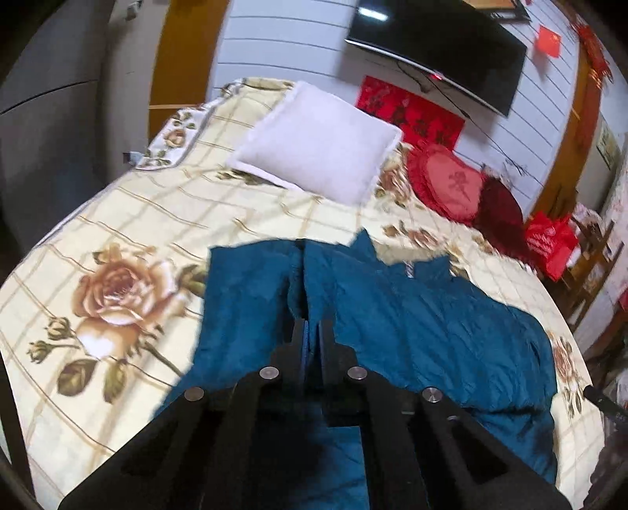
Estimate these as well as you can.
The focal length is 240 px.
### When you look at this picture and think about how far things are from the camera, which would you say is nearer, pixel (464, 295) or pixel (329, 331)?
Pixel (329, 331)

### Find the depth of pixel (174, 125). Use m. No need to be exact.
Approx. 0.58 m

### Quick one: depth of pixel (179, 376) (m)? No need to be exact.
Approx. 0.20 m

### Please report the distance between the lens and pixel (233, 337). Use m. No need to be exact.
Approx. 0.20 m

